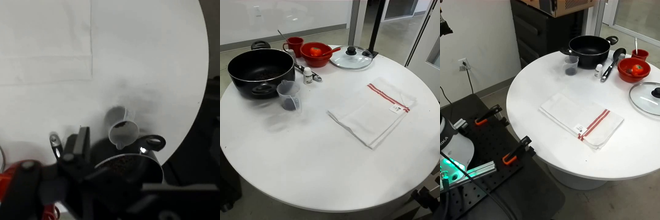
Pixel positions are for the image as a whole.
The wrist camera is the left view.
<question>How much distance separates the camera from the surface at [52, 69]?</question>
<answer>21.6 inches</answer>
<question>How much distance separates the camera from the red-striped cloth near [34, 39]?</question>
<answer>19.9 inches</answer>
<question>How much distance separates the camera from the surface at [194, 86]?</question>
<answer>25.5 inches</answer>
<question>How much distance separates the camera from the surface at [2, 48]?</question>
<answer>19.8 inches</answer>
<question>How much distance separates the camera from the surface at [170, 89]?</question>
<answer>25.2 inches</answer>
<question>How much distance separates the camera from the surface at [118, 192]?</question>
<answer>3.4 inches</answer>
